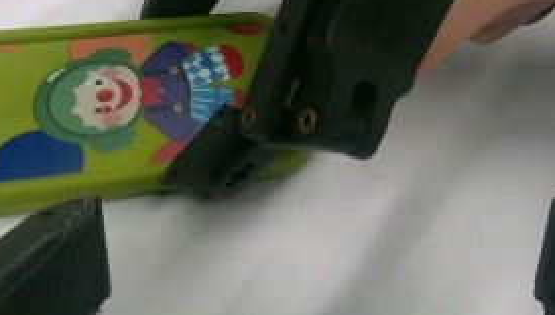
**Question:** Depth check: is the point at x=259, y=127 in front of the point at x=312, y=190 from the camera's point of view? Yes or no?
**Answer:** Yes.

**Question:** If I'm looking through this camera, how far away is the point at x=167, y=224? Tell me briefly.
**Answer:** Approximately 14.9 cm.

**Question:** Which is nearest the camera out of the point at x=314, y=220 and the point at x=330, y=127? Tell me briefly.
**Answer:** I'd say the point at x=330, y=127.

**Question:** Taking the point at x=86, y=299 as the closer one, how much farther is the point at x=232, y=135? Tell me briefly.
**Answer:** The point at x=232, y=135 is farther by 4.7 cm.

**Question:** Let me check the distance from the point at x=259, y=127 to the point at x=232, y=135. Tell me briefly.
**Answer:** The distance is about 1.4 cm.

